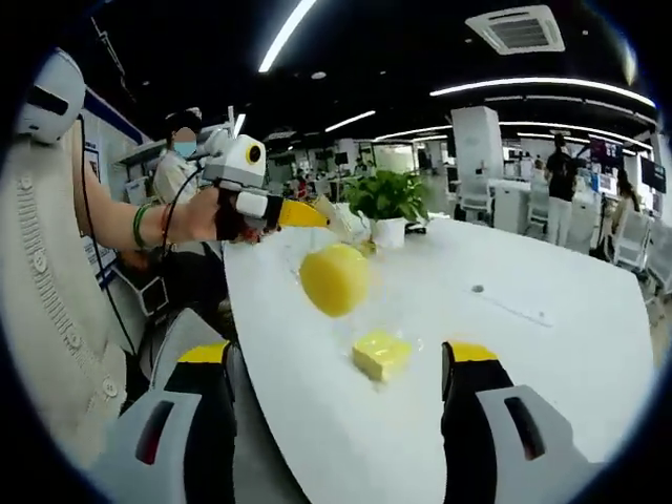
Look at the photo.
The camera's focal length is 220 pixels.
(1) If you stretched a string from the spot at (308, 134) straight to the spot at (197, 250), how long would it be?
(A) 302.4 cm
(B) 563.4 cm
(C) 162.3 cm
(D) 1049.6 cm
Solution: B
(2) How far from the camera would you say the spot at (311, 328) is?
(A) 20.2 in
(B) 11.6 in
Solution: A
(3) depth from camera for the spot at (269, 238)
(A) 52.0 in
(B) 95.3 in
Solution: A
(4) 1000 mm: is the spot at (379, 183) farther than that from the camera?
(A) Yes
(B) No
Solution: B
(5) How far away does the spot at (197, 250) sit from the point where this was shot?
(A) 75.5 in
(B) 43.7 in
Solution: B
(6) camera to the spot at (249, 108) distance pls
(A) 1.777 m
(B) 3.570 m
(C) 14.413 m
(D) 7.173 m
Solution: B
